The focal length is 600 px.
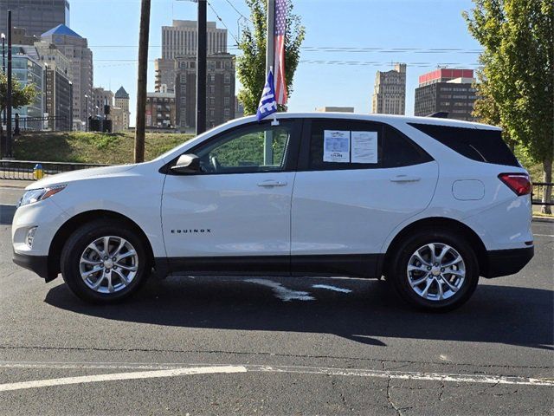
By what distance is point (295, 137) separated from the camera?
575 centimetres

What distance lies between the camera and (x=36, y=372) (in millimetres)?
3998

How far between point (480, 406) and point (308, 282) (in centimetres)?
349

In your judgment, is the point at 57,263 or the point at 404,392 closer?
the point at 404,392

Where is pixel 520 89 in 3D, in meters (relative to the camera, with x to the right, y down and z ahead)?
(7.58, -3.67, 18.52)

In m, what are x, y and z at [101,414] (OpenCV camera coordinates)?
(-1.01, 1.18, 3.42)

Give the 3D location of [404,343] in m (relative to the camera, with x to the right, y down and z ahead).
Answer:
(1.03, 1.09, 4.80)

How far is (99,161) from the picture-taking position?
34750mm

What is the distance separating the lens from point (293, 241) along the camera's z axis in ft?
18.2

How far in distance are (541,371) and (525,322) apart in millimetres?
1312

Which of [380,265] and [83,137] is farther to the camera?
[83,137]

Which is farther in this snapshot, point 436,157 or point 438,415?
point 436,157

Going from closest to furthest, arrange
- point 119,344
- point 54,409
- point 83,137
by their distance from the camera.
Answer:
point 54,409 < point 119,344 < point 83,137

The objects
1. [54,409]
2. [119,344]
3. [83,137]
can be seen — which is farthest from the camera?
[83,137]

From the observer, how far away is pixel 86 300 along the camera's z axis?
5.64 metres

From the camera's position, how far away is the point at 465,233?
5.73 meters

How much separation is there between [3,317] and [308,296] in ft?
9.64

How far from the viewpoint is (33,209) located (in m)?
5.64

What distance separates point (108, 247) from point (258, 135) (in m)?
1.78

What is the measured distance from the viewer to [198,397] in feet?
12.0

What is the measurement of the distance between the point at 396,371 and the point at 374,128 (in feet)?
8.29

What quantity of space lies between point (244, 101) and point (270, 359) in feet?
56.4

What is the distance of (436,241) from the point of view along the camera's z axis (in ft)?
18.4
